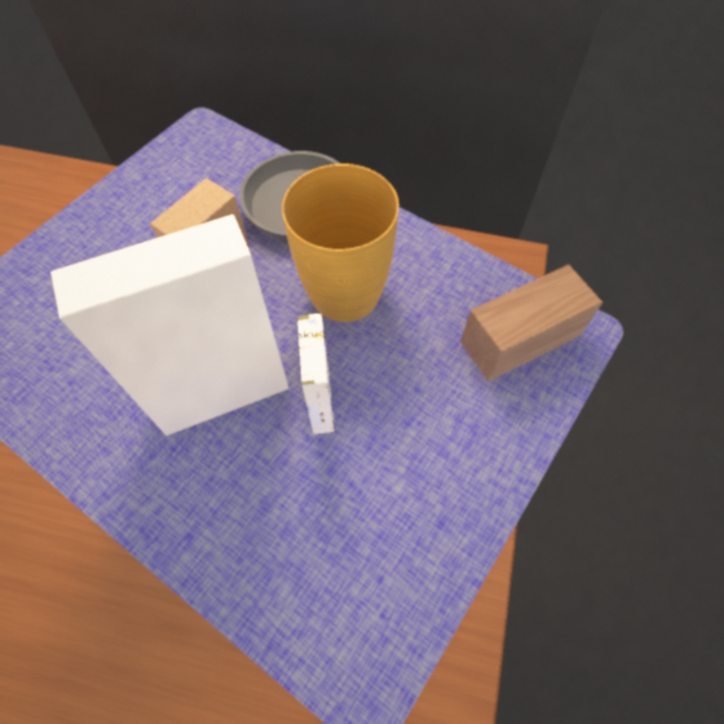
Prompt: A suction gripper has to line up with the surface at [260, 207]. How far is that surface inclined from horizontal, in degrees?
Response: 0

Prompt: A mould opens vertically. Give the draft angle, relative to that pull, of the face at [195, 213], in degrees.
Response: 90

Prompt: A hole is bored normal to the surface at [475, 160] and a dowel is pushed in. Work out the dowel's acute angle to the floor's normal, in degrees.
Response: 90

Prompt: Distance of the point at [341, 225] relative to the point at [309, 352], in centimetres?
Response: 17.7

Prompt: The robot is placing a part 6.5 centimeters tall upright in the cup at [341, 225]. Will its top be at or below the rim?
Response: yes

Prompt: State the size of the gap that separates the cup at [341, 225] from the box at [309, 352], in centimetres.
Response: 4.4

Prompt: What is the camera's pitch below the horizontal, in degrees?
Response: 62

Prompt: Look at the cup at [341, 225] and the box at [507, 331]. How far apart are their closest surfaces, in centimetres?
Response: 8.1

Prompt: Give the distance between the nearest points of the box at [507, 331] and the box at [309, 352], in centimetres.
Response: 13.1

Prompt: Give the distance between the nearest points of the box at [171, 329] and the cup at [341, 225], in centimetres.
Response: 5.1

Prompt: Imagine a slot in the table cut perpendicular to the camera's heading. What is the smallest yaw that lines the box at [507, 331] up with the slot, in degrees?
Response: 28

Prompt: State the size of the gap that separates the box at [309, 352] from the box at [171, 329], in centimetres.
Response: 2.0

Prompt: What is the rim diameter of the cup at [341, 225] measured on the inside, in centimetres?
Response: 9.3

